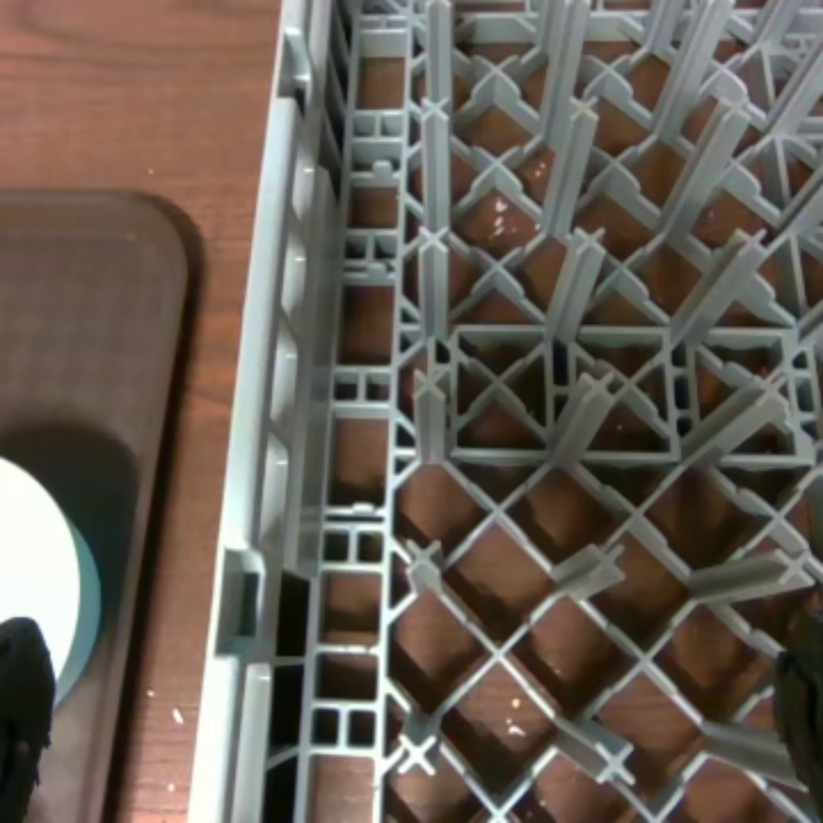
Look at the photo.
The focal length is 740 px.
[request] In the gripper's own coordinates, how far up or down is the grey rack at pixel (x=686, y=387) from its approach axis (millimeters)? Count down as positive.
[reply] 49
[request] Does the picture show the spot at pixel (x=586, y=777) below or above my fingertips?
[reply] below
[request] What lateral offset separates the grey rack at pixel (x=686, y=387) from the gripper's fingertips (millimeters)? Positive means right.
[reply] 117
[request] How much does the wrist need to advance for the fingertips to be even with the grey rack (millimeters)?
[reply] 213
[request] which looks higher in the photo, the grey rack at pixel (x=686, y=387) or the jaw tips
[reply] the grey rack at pixel (x=686, y=387)
